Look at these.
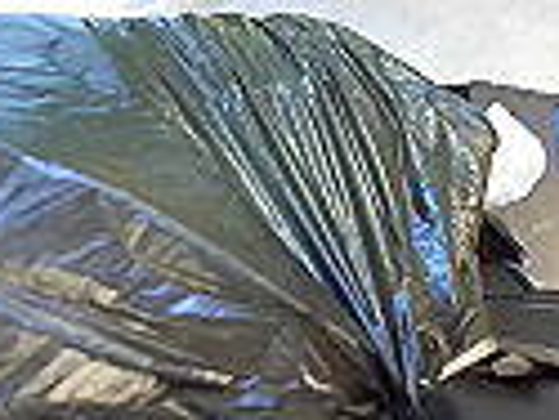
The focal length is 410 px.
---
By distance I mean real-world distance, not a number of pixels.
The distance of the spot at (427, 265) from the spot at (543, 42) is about 103.9 cm.
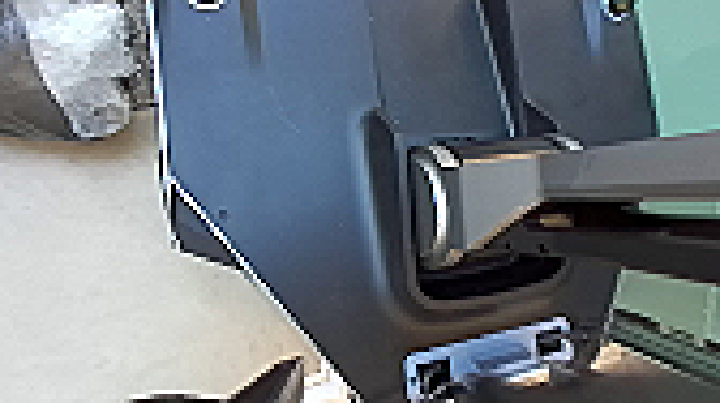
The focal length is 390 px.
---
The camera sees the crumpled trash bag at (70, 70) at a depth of 51.7 cm.
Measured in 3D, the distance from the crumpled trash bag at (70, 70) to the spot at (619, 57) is 74.9 cm.
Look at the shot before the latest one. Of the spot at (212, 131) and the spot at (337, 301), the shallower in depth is the spot at (337, 301).
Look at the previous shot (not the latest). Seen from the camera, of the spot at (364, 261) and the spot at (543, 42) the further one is the spot at (543, 42).
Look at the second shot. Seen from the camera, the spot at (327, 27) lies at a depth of 42.4 cm.
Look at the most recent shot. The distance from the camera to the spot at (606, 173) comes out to 25.2 cm.
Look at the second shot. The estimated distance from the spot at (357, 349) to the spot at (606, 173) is 27.9 cm.
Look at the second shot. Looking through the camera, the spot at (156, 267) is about 62.7 cm away.
